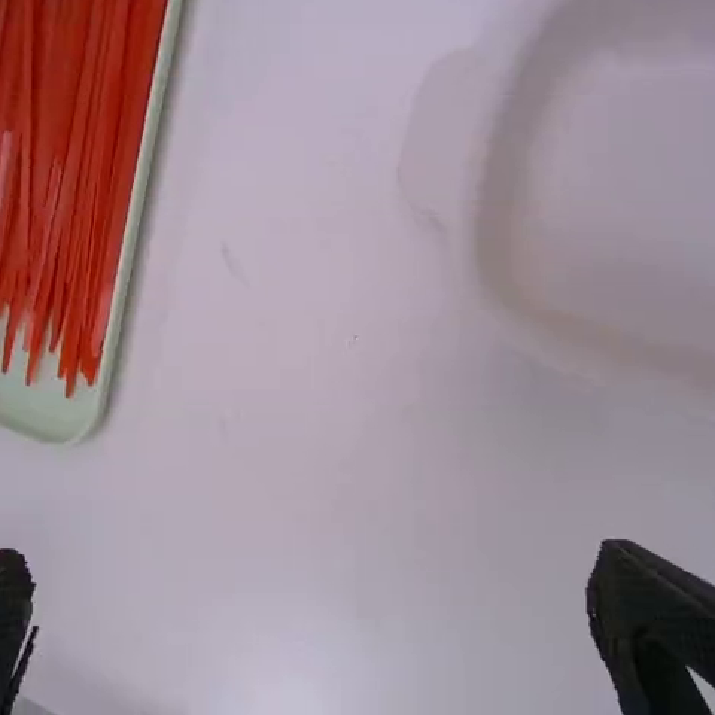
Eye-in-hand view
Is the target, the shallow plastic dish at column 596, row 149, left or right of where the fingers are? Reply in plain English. To reach the shallow plastic dish at column 596, row 149, the hand has to go right.
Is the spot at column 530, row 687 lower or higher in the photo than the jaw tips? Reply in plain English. In the photo, the spot at column 530, row 687 appears lower than the jaw tips.
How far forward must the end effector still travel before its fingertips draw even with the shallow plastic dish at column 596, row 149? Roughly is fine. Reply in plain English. Counting only the direction the gripper points, the shallow plastic dish at column 596, row 149 is ahead of the jaw tips by 17 cm.
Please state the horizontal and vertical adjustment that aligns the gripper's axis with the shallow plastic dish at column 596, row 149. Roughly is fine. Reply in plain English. To center the shallow plastic dish at column 596, row 149 on the tool axis, the gripper moves 11 cm right and 5 cm up.
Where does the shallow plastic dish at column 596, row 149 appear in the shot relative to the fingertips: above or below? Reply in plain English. In the shot, the shallow plastic dish at column 596, row 149 is above the fingertips.
